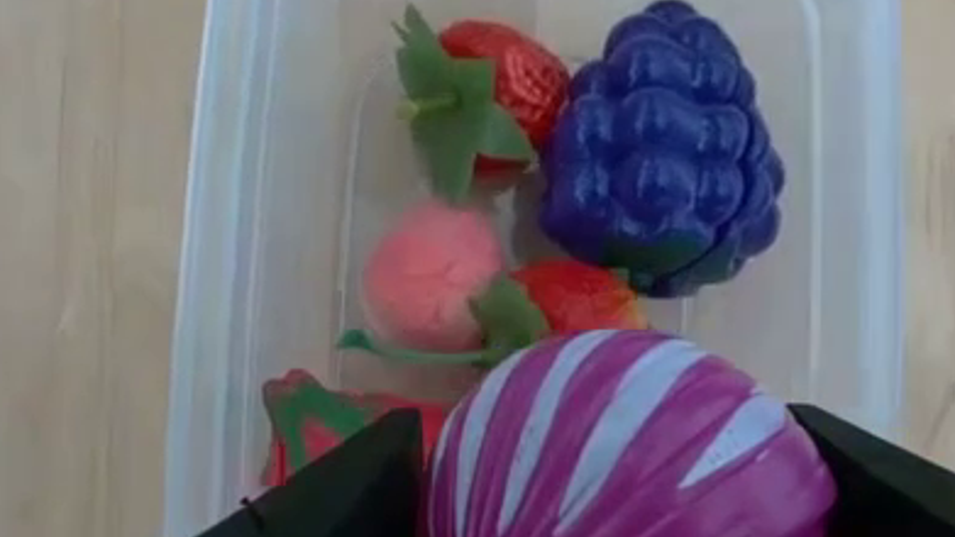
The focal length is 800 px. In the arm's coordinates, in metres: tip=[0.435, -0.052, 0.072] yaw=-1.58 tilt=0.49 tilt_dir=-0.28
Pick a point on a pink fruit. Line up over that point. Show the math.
Pink fruit: pixel (431, 269)
Where the gripper would land: (600, 441)
Offset right in the image ≈ -0.022 m
Offset up in the image ≈ 0.031 m
Image right, in the arm's axes = (cos(yaw), sin(yaw)) = (cos(-1.58), sin(-1.58)) = (-0.009, -1.000)
Image up, in the arm's axes = (-sin(yaw), cos(yaw)) = (1.000, -0.009)
Move = offset right * image right + offset up * image up = -0.022 * (-0.009, -1.000) + 0.031 * (1.000, -0.009) = (0.031, 0.022) m
Goal = tip + move = (0.435, -0.052) + (0.031, 0.022) = (0.466, -0.030) m
Length of the move = sqrt(0.031^2 + 0.022^2) = 0.038 m
Lined up before moving (within 0.02 m)? 0.038 >= 0.02, so no
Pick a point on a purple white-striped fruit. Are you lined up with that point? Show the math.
Purple white-striped fruit: pixel (624, 533)
Where the gripper would land: (600, 441)
Offset right in the image ≈ -0.005 m (measured in the arm's xy plane; from this camera angle, the point appears right of the landing spot)
Offset up in the image ≈ -0.007 m
Image right, in the arm's axes = (cos(yaw), sin(yaw)) = (cos(-1.58), sin(-1.58)) = (-0.009, -1.000)
Image up, in the arm's axes = (-sin(yaw), cos(yaw)) = (1.000, -0.009)
Move = offset right * image right + offset up * image up = -0.005 * (-0.009, -1.000) + (-0.007) * (1.000, -0.009) = (-0.007, 0.005) m
Goal = tip + move = (0.435, -0.052) + (-0.007, 0.005) = (0.428, -0.047) m
Length of the move = sqrt((-0.007)^2 + 0.005^2) = 0.009 m
Lined up (within 0.02 m)? 0.009 < 0.02, so yes
